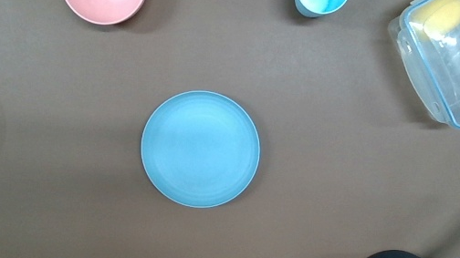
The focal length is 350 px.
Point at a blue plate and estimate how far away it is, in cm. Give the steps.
Pixel: (199, 149)
Edge pixels: (158, 107), (242, 190)
Apparent size = √((242 − 158)² + (190 − 107)²) = 118 px
Real size ≈ 20.2 cm
Depth = focal length × real size / apparent size = 350 × 20.2 / 118 = 59.9 cm
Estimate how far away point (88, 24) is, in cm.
58.9
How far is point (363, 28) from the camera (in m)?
0.574
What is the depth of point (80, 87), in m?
0.606
